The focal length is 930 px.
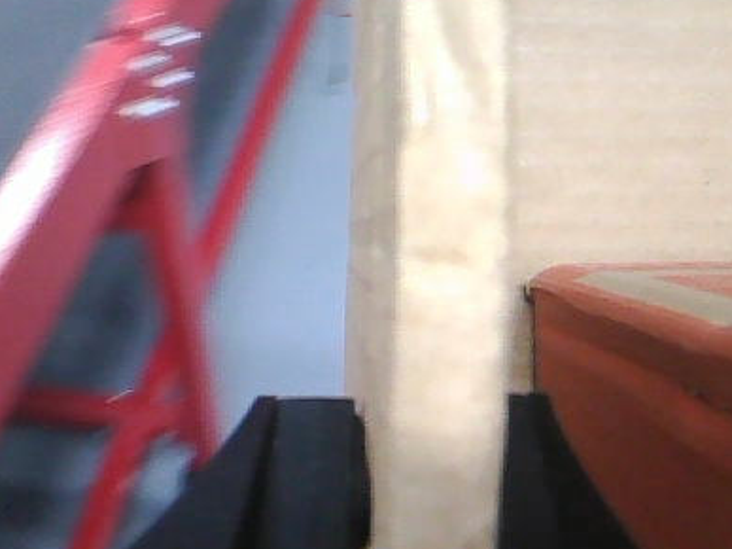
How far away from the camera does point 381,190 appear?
3.80 inches

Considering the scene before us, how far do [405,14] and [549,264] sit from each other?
17.3cm

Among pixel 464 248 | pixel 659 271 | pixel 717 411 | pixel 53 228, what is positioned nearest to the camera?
pixel 464 248

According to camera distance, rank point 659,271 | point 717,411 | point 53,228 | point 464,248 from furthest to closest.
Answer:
1. point 53,228
2. point 659,271
3. point 717,411
4. point 464,248

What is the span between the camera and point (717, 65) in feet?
0.826

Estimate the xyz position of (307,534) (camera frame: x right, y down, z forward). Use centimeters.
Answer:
(-0.5, 2.4, 8.8)

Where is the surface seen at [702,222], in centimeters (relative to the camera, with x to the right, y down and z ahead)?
(9.7, -1.5, 26.7)

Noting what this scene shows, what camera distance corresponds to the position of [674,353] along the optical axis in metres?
0.145

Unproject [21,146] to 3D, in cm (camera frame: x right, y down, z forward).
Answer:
(-23.1, -8.6, 63.1)

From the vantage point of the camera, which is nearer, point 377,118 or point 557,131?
point 377,118

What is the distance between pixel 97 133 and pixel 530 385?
0.474m

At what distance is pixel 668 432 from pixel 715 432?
0.061 ft

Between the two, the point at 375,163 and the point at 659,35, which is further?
the point at 659,35

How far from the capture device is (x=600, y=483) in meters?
0.218

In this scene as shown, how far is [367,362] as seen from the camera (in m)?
0.098

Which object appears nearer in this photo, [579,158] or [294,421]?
[294,421]

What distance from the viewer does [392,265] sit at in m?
0.089

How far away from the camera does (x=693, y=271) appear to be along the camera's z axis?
0.224 meters

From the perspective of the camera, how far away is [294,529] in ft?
0.292

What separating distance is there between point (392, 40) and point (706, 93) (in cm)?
18.7

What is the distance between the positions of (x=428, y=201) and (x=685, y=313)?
3.23 inches

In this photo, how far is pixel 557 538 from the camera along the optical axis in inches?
3.31

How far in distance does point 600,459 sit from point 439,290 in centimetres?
13.8
